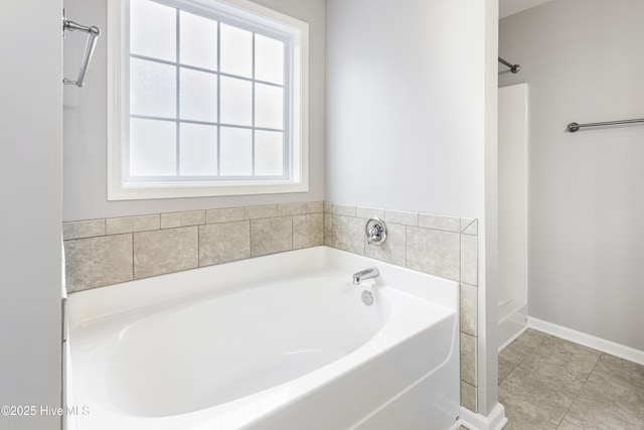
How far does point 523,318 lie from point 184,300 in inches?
99.0

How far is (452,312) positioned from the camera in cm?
162

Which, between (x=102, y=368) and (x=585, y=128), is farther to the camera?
(x=585, y=128)

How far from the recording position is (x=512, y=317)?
2473 mm

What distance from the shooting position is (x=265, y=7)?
204 cm

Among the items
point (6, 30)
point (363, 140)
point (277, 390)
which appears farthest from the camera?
point (363, 140)

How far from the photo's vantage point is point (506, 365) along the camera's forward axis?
2135mm

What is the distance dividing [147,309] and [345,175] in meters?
1.41

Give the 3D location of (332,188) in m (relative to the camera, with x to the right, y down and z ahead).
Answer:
(0.08, -0.19, 2.37)

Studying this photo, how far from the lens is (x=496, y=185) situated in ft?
5.26

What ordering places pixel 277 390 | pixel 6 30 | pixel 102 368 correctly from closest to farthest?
1. pixel 6 30
2. pixel 277 390
3. pixel 102 368

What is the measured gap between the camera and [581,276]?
7.83 ft

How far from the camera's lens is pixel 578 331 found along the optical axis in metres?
2.41

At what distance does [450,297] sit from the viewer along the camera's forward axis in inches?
64.9

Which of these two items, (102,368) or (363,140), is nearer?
(102,368)

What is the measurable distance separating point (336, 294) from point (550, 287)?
1746 millimetres

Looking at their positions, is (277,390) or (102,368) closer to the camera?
(277,390)

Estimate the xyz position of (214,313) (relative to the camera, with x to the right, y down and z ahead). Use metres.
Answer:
(-0.57, 0.53, 1.75)

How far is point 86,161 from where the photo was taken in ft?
4.94

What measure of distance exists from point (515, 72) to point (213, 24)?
2.29m

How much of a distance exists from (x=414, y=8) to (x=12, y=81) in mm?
1875

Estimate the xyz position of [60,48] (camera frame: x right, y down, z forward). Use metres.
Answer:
(-0.34, -0.22, 0.43)

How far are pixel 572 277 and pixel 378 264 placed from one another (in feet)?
5.15
